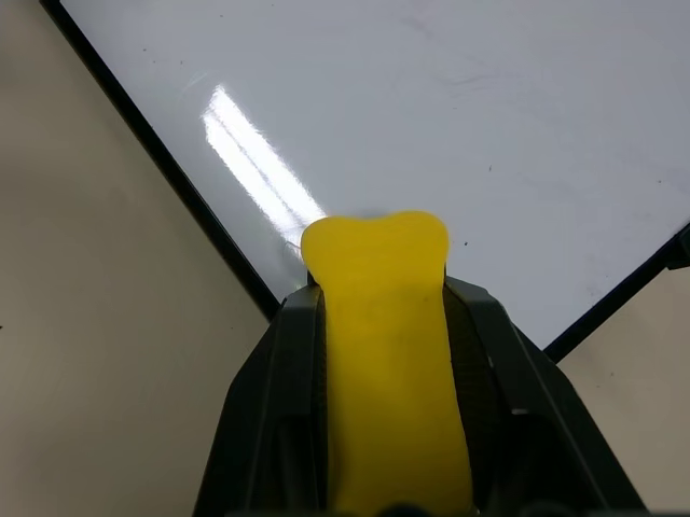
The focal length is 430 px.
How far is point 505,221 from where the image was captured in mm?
114

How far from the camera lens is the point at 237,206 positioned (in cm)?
11.1

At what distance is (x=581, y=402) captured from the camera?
0.211 feet

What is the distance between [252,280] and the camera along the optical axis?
0.352 feet

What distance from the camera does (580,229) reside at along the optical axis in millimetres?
113

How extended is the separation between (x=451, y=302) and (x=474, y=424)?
0.082 ft

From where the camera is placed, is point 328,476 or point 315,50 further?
point 315,50

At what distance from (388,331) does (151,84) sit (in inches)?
3.76

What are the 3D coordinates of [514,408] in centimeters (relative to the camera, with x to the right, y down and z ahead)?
(2.5, 2.2, 6.1)

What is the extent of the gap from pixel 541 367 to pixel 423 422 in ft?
0.078

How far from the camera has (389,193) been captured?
11.7 cm

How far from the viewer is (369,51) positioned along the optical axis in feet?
0.417

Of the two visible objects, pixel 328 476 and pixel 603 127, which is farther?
pixel 603 127

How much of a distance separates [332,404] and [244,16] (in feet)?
0.375

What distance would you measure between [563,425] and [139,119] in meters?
0.122

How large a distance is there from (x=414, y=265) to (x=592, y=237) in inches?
2.13

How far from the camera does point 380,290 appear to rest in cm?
9.2

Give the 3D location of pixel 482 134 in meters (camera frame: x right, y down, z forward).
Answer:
(0.041, -0.036, 0.121)

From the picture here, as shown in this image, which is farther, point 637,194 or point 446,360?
point 637,194

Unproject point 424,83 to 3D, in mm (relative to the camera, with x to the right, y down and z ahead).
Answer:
(25, -52, 125)

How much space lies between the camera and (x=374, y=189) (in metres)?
0.117
